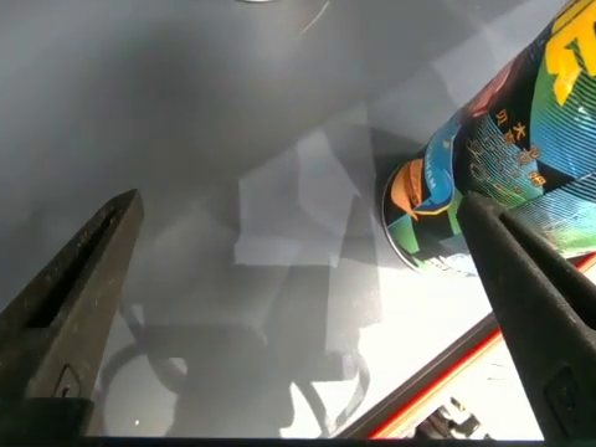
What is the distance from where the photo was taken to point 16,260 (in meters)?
0.169

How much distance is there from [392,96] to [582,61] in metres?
0.137

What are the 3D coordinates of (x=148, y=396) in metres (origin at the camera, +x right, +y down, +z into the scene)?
(-0.062, 0.072, 0.163)

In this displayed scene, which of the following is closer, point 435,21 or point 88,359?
point 88,359

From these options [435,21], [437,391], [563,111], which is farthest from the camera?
[435,21]

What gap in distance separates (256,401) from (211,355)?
2.7cm

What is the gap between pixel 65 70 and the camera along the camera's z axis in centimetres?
19.0

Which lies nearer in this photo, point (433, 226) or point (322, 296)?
point (433, 226)

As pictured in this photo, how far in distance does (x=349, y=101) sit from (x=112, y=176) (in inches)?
4.74

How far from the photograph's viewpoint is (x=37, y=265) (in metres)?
0.169

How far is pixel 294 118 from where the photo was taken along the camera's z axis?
200mm

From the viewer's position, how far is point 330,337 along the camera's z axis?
0.585ft

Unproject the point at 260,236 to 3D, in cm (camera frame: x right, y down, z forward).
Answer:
(-1.7, 0.6, 18.4)

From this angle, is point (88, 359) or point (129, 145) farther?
point (129, 145)

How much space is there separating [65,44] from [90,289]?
16.3 centimetres

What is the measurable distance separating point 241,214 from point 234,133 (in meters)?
0.040

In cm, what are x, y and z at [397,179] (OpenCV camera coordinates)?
(4.2, -1.9, 17.8)

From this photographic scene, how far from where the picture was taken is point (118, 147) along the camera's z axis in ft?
0.607

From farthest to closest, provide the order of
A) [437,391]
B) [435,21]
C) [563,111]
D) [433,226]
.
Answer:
[435,21] → [437,391] → [433,226] → [563,111]

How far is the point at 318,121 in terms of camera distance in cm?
20.1

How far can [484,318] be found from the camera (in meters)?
0.190

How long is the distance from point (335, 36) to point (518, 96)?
140mm

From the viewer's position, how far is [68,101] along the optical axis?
187 millimetres
